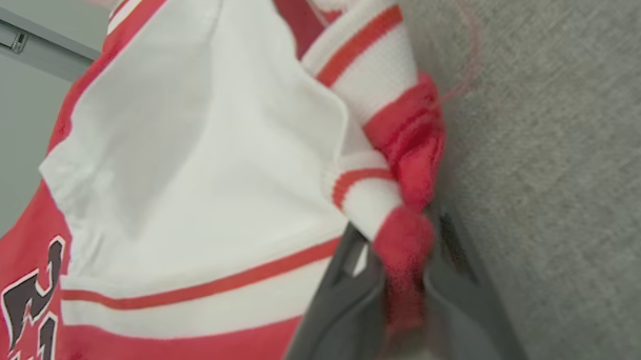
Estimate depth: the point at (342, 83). It's roughly 9.5 centimetres from the lens.
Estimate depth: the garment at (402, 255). It's roughly 8.0 centimetres from the lens.
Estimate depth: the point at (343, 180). It's roughly 8.8 centimetres from the lens.
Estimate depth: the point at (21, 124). It's roughly 86.4 centimetres from the lens.
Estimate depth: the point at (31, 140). It's roughly 88.8 centimetres from the lens.
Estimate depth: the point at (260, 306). It's roughly 12.4 centimetres from the lens.
